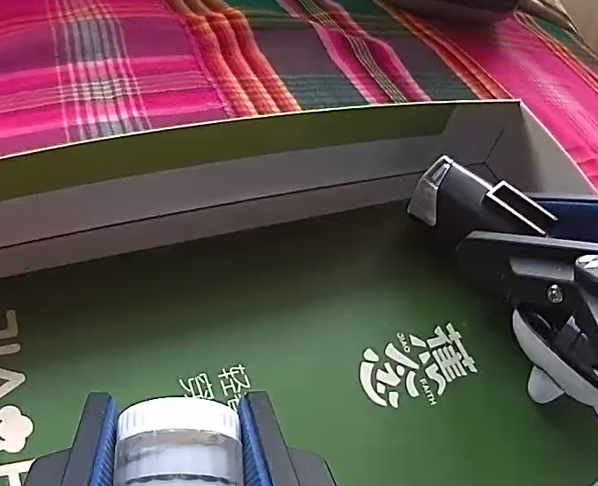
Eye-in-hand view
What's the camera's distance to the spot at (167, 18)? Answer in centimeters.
25.3 cm
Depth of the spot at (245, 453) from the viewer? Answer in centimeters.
9.9 cm
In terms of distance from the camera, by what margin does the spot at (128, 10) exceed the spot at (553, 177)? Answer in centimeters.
5.7 cm
